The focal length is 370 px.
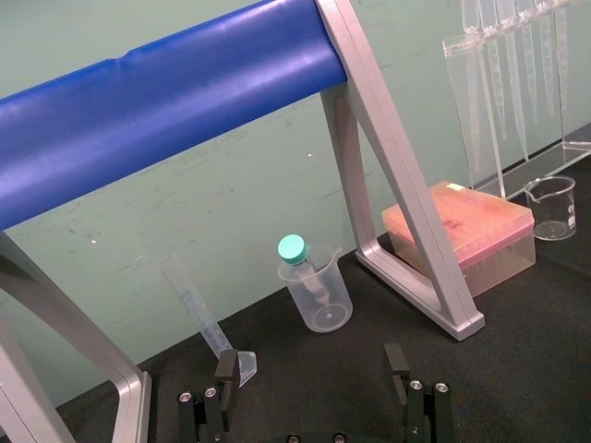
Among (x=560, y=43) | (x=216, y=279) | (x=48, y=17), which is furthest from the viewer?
(x=216, y=279)

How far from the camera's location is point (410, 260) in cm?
35.6

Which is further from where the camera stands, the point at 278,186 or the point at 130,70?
the point at 278,186

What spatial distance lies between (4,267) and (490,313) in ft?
1.226

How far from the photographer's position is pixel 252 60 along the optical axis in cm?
24.3

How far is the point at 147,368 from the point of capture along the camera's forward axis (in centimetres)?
41.0

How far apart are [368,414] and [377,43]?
595 mm

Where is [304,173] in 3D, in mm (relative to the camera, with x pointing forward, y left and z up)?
(674, -10, 88)

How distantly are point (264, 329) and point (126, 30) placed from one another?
0.476 metres

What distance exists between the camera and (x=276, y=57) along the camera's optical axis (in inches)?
9.62

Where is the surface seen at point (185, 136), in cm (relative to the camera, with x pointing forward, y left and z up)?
(24.0, 7.4, 5.6)

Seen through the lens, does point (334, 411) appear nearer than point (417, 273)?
Yes

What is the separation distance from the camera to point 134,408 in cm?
34.0

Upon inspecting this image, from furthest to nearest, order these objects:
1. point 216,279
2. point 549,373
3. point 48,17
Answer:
1. point 216,279
2. point 48,17
3. point 549,373

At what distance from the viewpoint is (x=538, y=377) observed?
22.2 cm

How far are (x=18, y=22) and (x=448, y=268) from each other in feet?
2.069

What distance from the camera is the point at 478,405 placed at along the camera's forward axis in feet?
0.729

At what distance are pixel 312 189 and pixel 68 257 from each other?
0.444m

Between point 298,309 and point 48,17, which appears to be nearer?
point 298,309

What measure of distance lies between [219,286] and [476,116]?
55.4 cm

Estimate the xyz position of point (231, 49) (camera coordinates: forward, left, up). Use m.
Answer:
(0.240, 0.044, 0.114)

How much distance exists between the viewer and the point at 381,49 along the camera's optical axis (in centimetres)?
64.0

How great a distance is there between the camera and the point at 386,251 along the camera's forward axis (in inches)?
15.64
